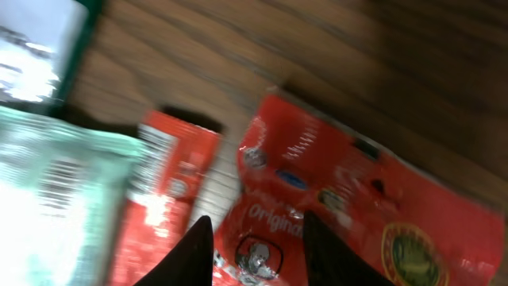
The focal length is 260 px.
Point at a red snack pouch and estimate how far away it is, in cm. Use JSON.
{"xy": [182, 143], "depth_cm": 11.1}
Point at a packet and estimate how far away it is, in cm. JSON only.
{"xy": [67, 163], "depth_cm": 10.7}
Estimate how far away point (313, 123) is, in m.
0.108
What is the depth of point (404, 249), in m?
0.098
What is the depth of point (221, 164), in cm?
12.0
